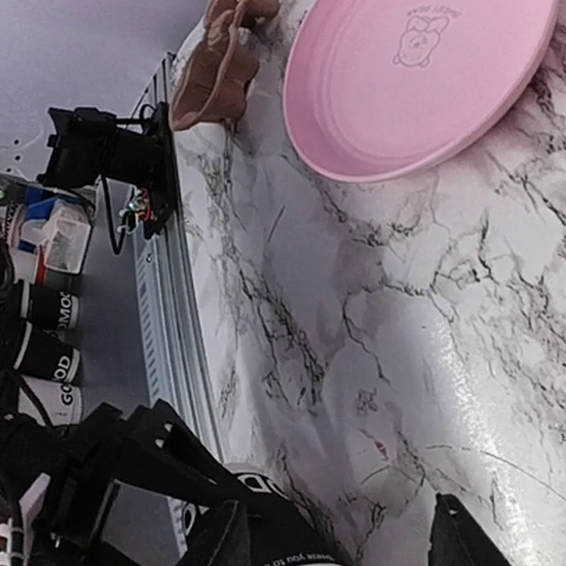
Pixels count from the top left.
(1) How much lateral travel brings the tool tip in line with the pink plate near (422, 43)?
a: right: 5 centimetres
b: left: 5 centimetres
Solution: a
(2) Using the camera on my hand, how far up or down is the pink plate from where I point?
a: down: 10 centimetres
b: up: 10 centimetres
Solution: b
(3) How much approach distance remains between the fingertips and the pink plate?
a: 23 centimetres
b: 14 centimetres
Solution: a
